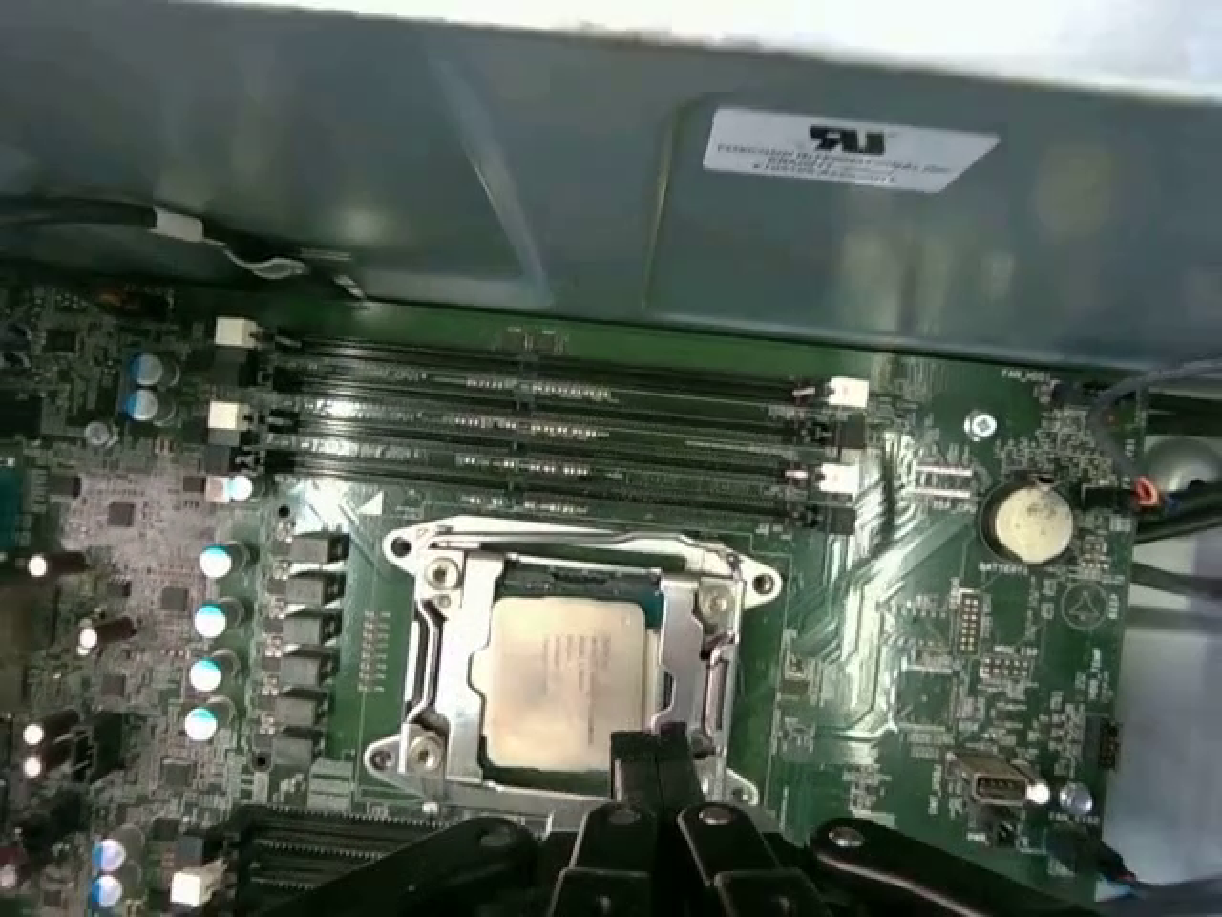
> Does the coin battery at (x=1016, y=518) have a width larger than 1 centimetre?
yes
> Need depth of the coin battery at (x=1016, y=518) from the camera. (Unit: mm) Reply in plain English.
Along the camera's viewing axis, the coin battery at (x=1016, y=518) is 191 millimetres out.
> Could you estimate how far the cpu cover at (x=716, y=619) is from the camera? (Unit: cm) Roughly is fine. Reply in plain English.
From the lens, the cpu cover at (x=716, y=619) is about 19 centimetres away.
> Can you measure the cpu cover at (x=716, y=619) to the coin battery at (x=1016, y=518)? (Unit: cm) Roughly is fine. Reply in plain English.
The 3D distance between the cpu cover at (x=716, y=619) and the coin battery at (x=1016, y=518) comes to 8 centimetres.
